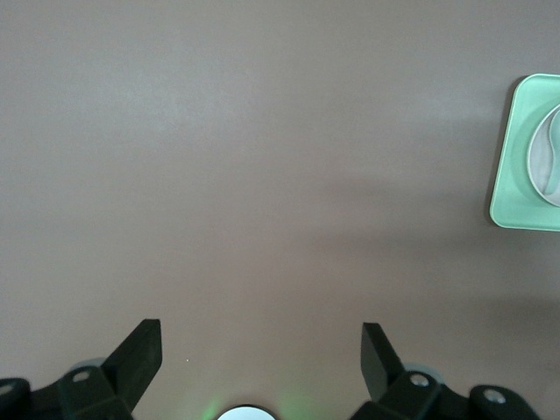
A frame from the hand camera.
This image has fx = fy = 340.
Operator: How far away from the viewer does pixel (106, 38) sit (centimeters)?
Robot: 55.9cm
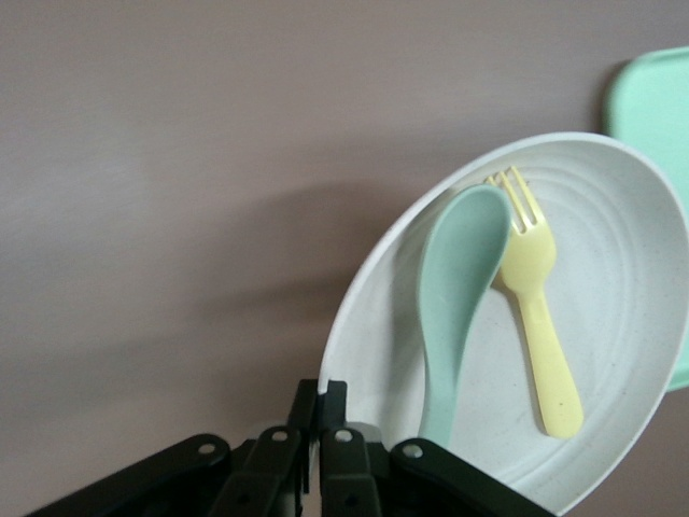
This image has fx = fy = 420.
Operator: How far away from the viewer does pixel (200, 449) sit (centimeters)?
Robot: 10.9cm
